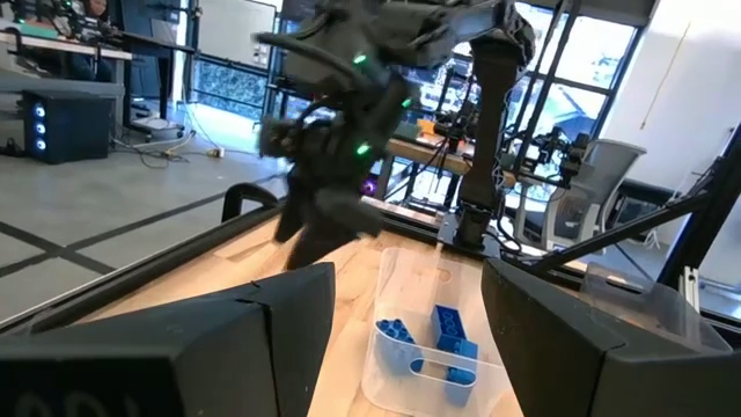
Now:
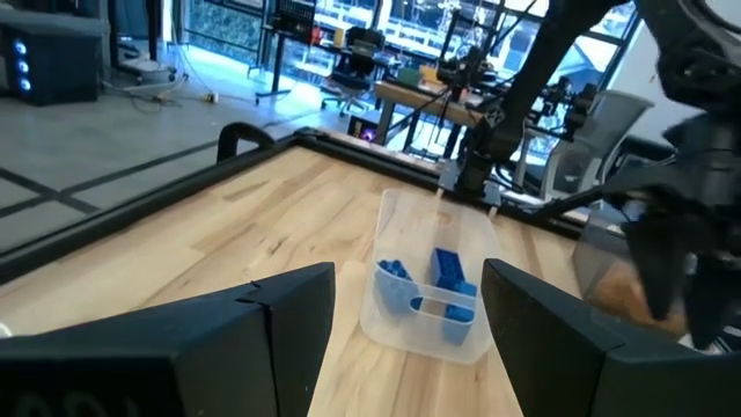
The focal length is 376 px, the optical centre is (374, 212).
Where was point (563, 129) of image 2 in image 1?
[559, 176]
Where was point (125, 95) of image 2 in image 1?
[134, 152]
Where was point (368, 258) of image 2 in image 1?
[369, 317]
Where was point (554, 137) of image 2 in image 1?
[550, 185]
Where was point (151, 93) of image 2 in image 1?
[159, 149]
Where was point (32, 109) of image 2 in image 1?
[46, 167]
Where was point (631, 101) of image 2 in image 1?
[624, 148]
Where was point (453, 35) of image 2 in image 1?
[449, 88]
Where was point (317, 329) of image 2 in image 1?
on the gripper
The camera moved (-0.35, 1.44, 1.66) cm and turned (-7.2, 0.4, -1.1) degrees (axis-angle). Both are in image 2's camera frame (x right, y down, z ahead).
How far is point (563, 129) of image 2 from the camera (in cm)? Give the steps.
In image 1: (559, 176)
Lens distortion: small
Without the rotation = (559, 176) rotated by (7.2, -0.4, 1.1) degrees = (560, 131)
Disparity in x = 560 - 563 = -3 px, too small to triangulate
Depth ~ 193.1 cm
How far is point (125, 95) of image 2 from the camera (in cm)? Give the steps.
In image 1: (134, 152)
Lens distortion: small
Without the rotation = (134, 152) rotated by (7.2, -0.4, 1.1) degrees = (125, 97)
Disparity in y = 97 - 95 = 2 px, too small to triangulate
Depth ~ 321.4 cm
